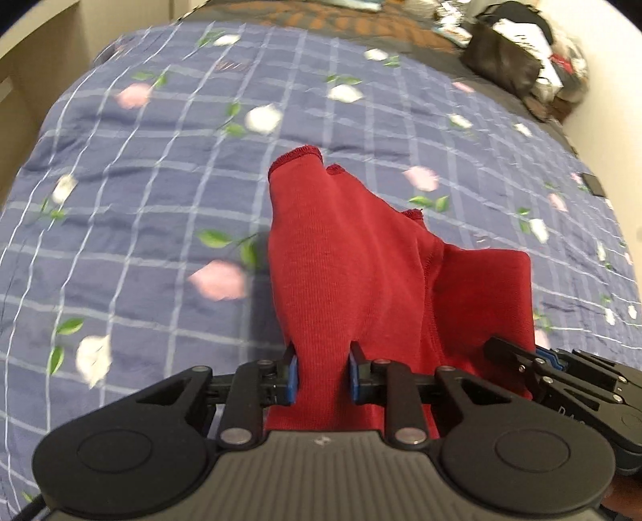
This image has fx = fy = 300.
Point to a blue checked floral quilt. (Use absent if it's out of view.) (160, 180)
If I'm looking through this camera, how far away is the spot at pixel (552, 324)? 36.0 centimetres
